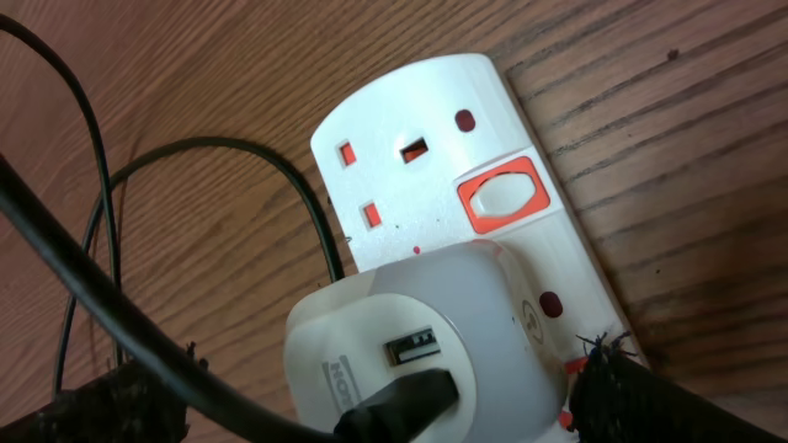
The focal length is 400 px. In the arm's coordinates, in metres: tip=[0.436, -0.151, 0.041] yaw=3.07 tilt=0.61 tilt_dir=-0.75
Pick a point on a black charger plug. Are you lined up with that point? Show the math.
Black charger plug: at (400, 406)
Where the gripper would land if it went straight down: (389, 366)
Error right in the image ≈ 0.014 m
Error up in the image ≈ 0.004 m
Image right, in the arm's axes = (cos(yaw), sin(yaw)) = (cos(3.07), sin(3.07)) = (-0.997, 0.072)
Image up, in the arm's axes = (-sin(yaw), cos(yaw)) = (-0.072, -0.997)
Move = error right * image right + error up * image up = 0.014 * (-0.997, 0.072) + 0.004 * (-0.072, -0.997) = (-0.014, -0.003) m
Target = tip + move = (0.436, -0.151) + (-0.014, -0.003) = (0.422, -0.154) m
Distance to move = sqrt((-0.014)^2 + (-0.003)^2) = 0.014 m
Lined up (within 0.02 m)? 0.014 < 0.02, so yes
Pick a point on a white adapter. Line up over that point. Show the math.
White adapter: at (406, 332)
Where the gripper would land if it went straight down: (389, 366)
Error right in the image ≈ 0.007 m
Error up in the image ≈ 0.011 m
Image right, in the arm's axes = (cos(yaw), sin(yaw)) = (cos(3.07), sin(3.07)) = (-0.997, 0.072)
Image up, in the arm's axes = (-sin(yaw), cos(yaw)) = (-0.072, -0.997)
Move = error right * image right + error up * image up = 0.007 * (-0.997, 0.072) + 0.011 * (-0.072, -0.997) = (-0.008, -0.010) m
Target = tip + move = (0.436, -0.151) + (-0.008, -0.010) = (0.428, -0.161) m
Distance to move = sqrt((-0.008)^2 + (-0.010)^2) = 0.013 m
Already lined up (within 0.02 m)? 0.013 < 0.02, so yes
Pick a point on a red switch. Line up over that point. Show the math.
Red switch: at (500, 196)
Where the gripper would land if it went straight down: (389, 366)
Error right in the image ≈ 0.018 m
Error up in the image ≈ 0.040 m
Image right, in the arm's axes = (cos(yaw), sin(yaw)) = (cos(3.07), sin(3.07)) = (-0.997, 0.072)
Image up, in the arm's axes = (-sin(yaw), cos(yaw)) = (-0.072, -0.997)
Move = error right * image right + error up * image up = 0.018 * (-0.997, 0.072) + 0.040 * (-0.072, -0.997) = (-0.021, -0.039) m
Target = tip + move = (0.436, -0.151) + (-0.021, -0.039) = (0.415, -0.190) m
Distance to move = sqrt((-0.021)^2 + (-0.039)^2) = 0.044 m
Already lined up (within 0.02 m)? 0.044 >= 0.02, so no
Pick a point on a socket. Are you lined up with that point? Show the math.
Socket: at (419, 123)
Where the gripper would land if it went straight down: (389, 366)
Error right in the image ≈ -0.006 m, ignoring height (the point only appears right of the landing spot because of the viewpoint)
Error up in the image ≈ 0.062 m
Image right, in the arm's axes = (cos(yaw), sin(yaw)) = (cos(3.07), sin(3.07)) = (-0.997, 0.072)
Image up, in the arm's axes = (-sin(yaw), cos(yaw)) = (-0.072, -0.997)
Move = error right * image right + error up * image up = -0.006 * (-0.997, 0.072) + 0.062 * (-0.072, -0.997) = (0.002, -0.062) m
Target = tip + move = (0.436, -0.151) + (0.002, -0.062) = (0.438, -0.213) m
Distance to move = sqrt(0.002^2 + (-0.062)^2) = 0.062 m
Lined up (within 0.02 m)? 0.062 >= 0.02, so no
